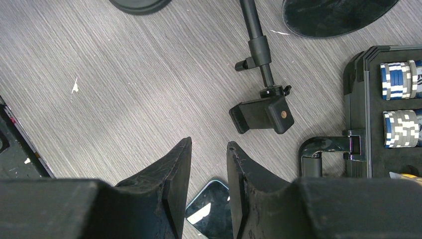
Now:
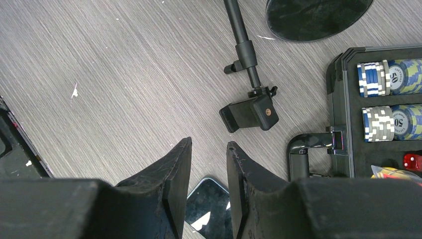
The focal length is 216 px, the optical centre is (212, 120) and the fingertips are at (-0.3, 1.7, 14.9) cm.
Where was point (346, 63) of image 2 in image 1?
[368, 63]
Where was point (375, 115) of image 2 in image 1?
[398, 120]
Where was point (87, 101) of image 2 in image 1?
[88, 96]
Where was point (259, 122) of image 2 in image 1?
[273, 125]
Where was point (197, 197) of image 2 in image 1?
[203, 199]
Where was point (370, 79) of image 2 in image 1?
[395, 81]
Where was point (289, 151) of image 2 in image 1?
[301, 154]
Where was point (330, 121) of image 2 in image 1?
[345, 124]
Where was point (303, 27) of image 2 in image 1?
[321, 22]
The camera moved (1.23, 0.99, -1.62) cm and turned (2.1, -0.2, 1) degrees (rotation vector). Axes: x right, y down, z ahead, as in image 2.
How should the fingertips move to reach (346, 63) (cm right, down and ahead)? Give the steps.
In image 1: (368, 63)
Lens distortion: small
Without the rotation = (368, 63) rotated by (-2.1, 0.2, -1) degrees = (367, 69)
Disparity in x = 367 - 346 = 21 px
Pixels from centre = 367 - 212 = 155 px
Depth = (focal length · move right - pixels from centre · move ahead) / disparity = (216 · 1.23 - 155 · (-1.62)) / 21 = (265.68 - (-251.1)) / 21 = 516.78 / 21 = 24.6 cm
Right of the camera ≈ 15.5 cm
Down from the camera ≈ -6.5 cm
From the fingertips = (right, down, depth) - fingertips = (15.5, -6.5, 24.6) - (-0.3, 1.7, 14.9) = (15.8, -8.2, 9.7) cm
If I closed now, would that point be between the fingertips? no
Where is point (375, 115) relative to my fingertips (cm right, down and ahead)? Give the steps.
In image 1: (398, 120)
Lens distortion: small
Without the rotation = (398, 120) rotated by (-2.1, 0.2, -1) degrees = (399, 125)
Disparity in x = 399 - 375 = 24 px
Pixels from centre = 399 - 212 = 187 px
Depth = (focal length · move right - pixels from centre · move ahead) / disparity = (216 · 1.23 - 187 · (-1.62)) / 24 = (265.68 - (-302.94)) / 24 = 568.62 / 24 = 23.7 cm
Right of the camera ≈ 18.2 cm
Down from the camera ≈ -0.5 cm
From the fingertips = (right, down, depth) - fingertips = (18.2, -0.5, 23.7) - (-0.3, 1.7, 14.9) = (18.5, -2.2, 8.8) cm
If I closed now, would that point be between the fingertips? no
